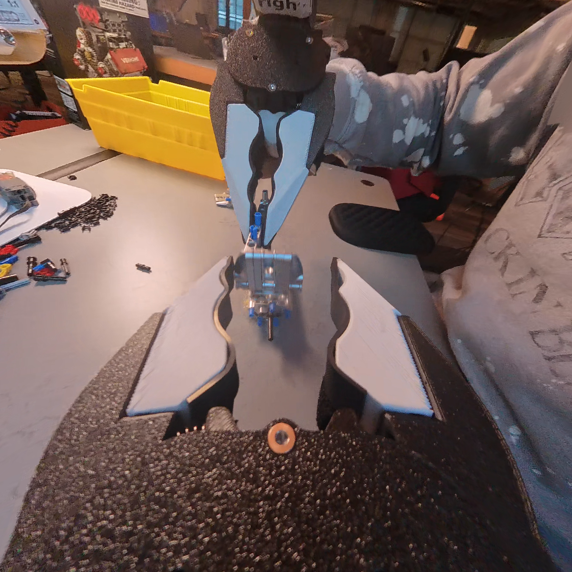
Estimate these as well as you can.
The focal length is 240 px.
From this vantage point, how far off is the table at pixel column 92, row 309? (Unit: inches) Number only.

8.8

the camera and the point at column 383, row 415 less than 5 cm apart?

No.

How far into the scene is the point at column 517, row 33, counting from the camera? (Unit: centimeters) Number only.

412.8

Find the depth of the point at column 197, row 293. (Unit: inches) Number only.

4.1

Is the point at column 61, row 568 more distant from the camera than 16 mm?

Yes.

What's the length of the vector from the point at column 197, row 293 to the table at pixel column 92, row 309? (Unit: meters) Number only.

0.188

